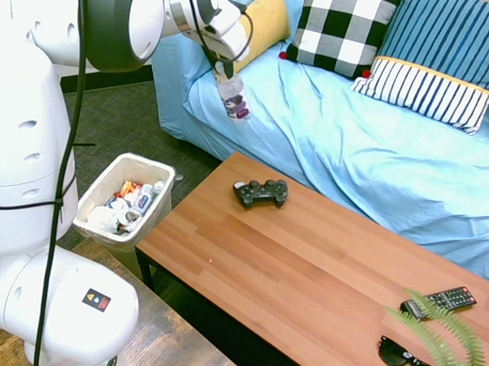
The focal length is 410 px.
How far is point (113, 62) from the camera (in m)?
0.371
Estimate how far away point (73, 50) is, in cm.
36.8
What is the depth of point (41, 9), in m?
0.348
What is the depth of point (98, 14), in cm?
33.9
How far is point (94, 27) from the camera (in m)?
0.344
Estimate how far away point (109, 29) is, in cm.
34.4
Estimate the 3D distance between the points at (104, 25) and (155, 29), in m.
0.049
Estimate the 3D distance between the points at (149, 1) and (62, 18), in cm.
7.4
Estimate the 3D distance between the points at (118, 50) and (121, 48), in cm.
0.4
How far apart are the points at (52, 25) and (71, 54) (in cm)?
2.9
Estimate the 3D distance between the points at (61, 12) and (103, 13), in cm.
3.7
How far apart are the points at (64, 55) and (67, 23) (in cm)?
3.6
